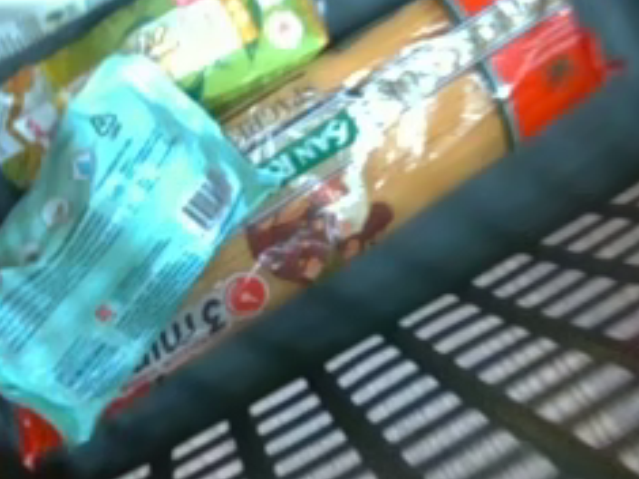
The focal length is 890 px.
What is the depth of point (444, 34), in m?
0.36
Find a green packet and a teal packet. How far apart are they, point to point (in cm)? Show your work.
Green packet: pixel (227, 20), depth ≈ 34.2 cm
Teal packet: pixel (50, 317), depth ≈ 32.1 cm
Gap in the image plane ≈ 12.9 cm
Depth gap = 34.2 − 32.1 = 2.1 cm
Total distance = √(gap in the image plane² + depth gap²) = √(12.9² + 2.1²) = 13.1 cm
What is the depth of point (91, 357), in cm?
32.7
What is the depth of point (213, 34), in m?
0.34
